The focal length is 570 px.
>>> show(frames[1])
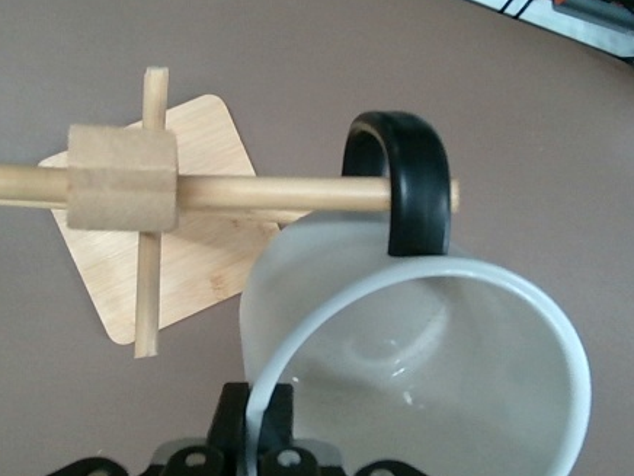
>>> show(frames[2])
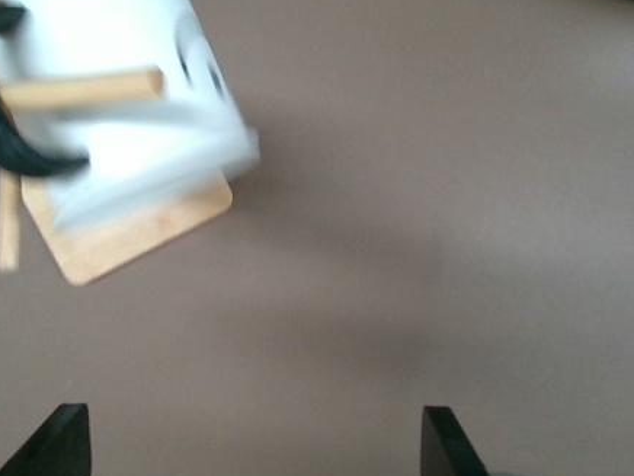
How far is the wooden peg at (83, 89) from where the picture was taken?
Roughly 6.7 in.

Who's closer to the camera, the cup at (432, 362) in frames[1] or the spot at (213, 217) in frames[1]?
The cup at (432, 362) in frames[1], by the look of it.

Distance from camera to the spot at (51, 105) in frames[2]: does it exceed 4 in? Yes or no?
yes

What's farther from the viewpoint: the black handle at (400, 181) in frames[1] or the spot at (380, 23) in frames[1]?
I think the spot at (380, 23) in frames[1].

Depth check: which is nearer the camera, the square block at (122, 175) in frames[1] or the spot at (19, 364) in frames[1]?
It looks like the square block at (122, 175) in frames[1] is nearer.

